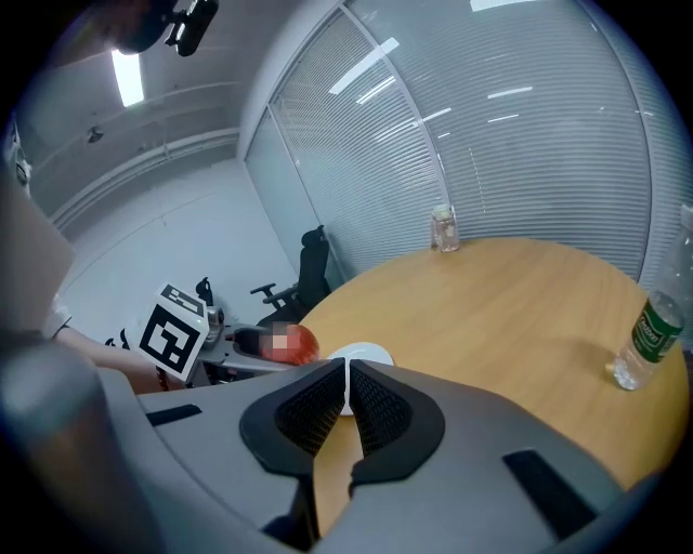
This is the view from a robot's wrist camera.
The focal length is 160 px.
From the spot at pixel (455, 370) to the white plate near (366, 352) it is 0.16 m.
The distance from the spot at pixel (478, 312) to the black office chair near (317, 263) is 1.18 m.
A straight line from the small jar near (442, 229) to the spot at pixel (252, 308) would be 2.46 m long.
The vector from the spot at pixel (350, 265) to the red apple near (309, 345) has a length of 1.31 m.
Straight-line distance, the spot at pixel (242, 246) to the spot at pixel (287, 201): 0.98 m.
